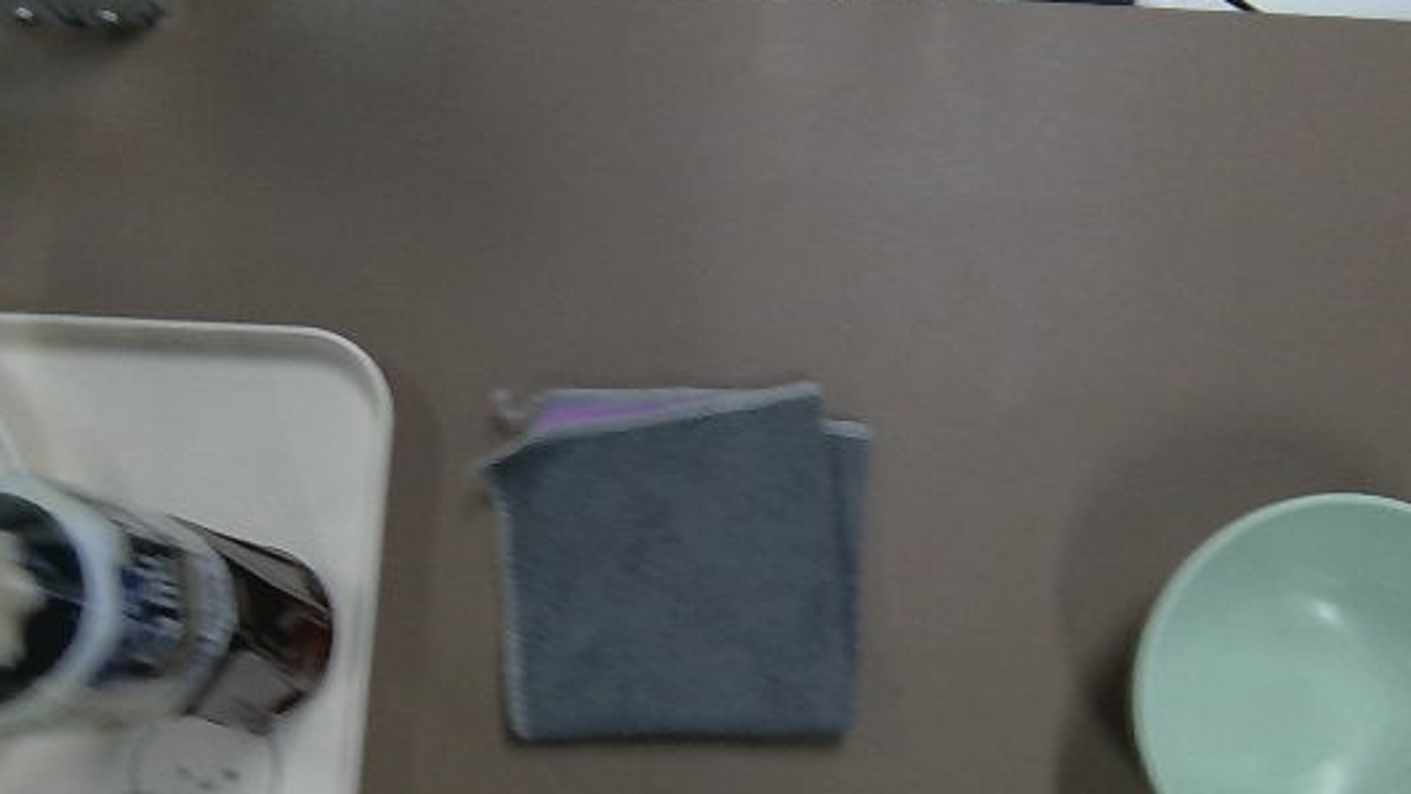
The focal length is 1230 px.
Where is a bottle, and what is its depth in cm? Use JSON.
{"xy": [25, 606], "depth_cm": 27.0}
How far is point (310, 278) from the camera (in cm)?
46.3
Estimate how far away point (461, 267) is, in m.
0.463
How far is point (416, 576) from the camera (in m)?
0.449
